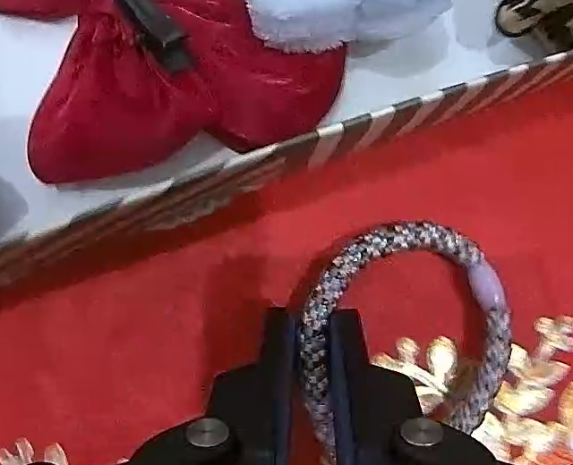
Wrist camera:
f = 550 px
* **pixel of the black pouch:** can't see any black pouch
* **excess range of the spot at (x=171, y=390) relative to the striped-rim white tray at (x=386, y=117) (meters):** 0.026
